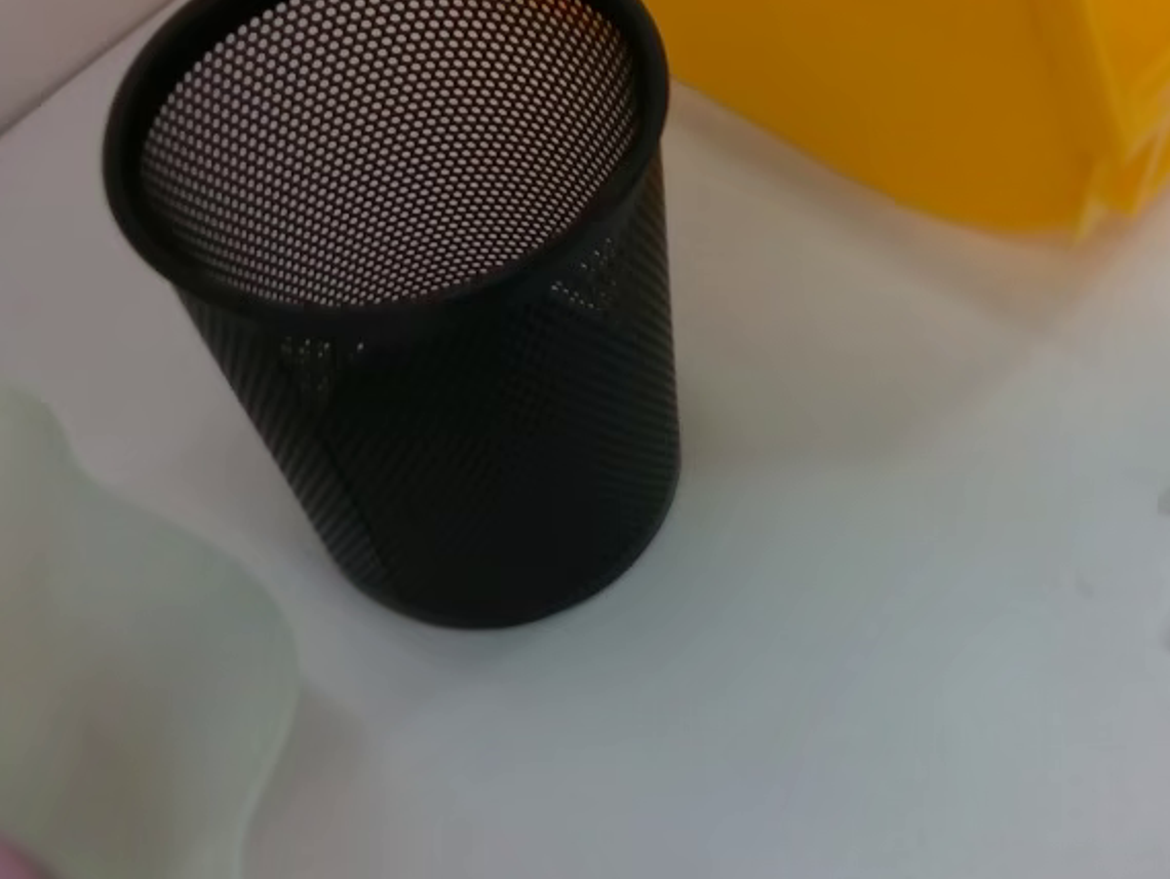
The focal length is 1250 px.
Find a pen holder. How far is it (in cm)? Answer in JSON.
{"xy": [438, 323], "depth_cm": 16.7}
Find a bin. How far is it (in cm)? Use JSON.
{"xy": [877, 52], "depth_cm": 25.9}
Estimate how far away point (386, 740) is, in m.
0.236
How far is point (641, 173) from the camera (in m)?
0.173
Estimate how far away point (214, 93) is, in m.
0.204
